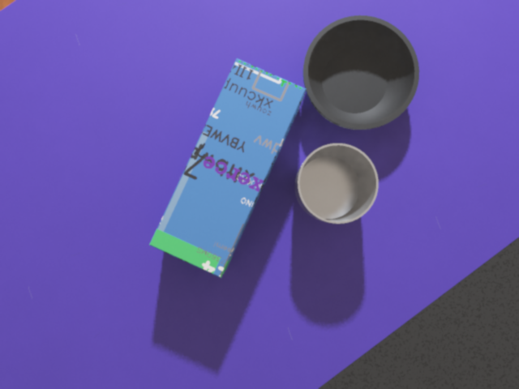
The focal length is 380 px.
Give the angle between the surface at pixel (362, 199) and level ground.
around 87°
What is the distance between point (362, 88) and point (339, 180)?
around 8.2 cm
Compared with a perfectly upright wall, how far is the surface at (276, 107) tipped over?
around 90°
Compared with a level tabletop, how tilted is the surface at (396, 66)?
around 44°
